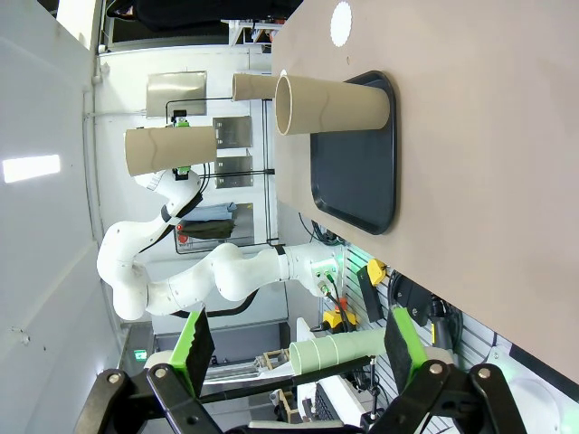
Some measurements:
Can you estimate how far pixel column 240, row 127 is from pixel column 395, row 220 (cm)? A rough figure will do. approx 395 cm
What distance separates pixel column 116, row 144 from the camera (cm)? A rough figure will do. 391 cm or so.
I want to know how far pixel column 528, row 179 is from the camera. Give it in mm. Approximately 251 mm.
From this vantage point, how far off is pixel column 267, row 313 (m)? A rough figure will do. Roughly 4.73 m from the viewpoint.
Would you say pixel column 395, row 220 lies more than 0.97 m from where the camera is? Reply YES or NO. NO
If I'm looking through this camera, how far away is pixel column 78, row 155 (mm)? Around 3457 mm.
